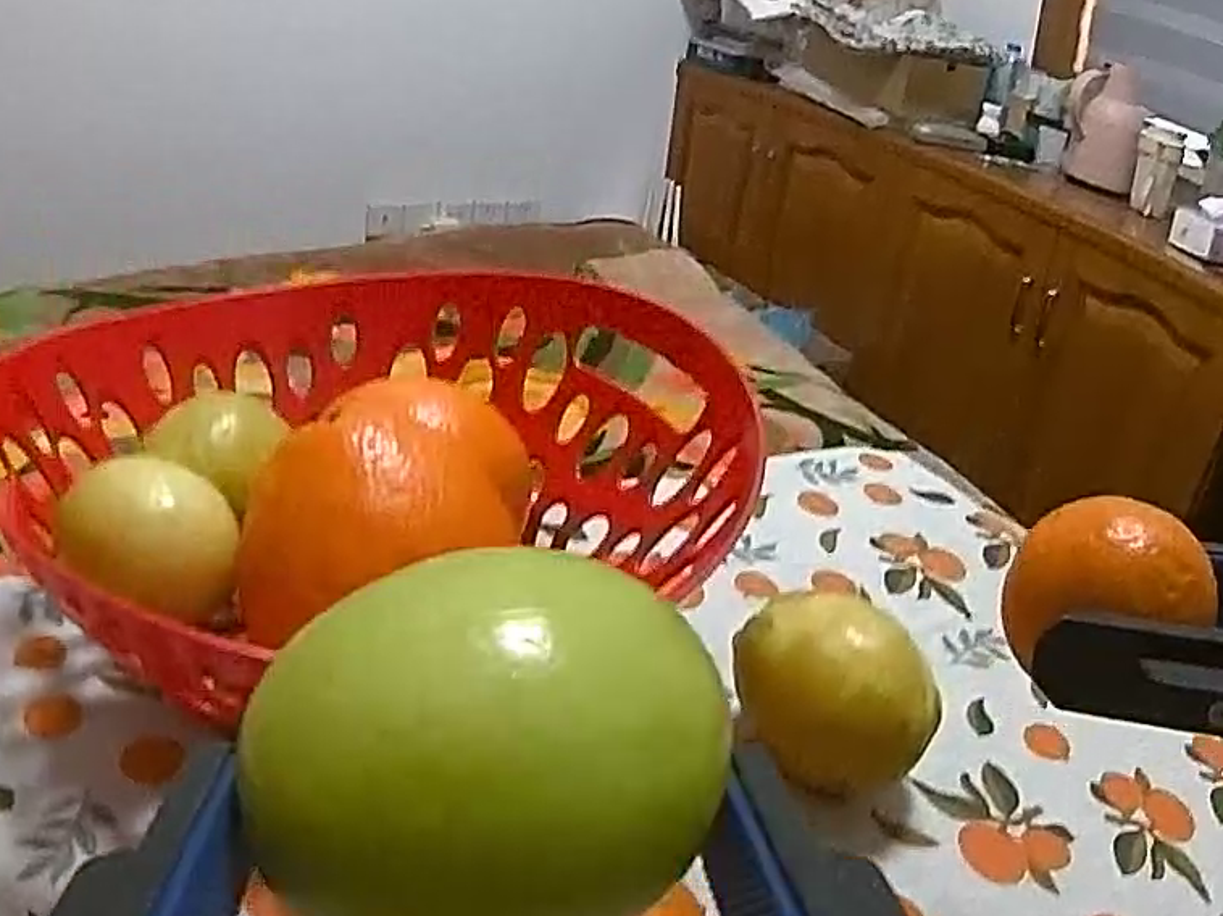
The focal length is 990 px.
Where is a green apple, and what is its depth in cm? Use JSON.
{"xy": [481, 758], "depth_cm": 9.2}
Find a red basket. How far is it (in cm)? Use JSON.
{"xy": [355, 321], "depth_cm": 40.2}
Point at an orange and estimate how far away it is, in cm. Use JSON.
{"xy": [1109, 553], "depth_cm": 16.1}
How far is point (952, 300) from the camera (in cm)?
160.6
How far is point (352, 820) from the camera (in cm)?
9.3
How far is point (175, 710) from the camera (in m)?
0.310
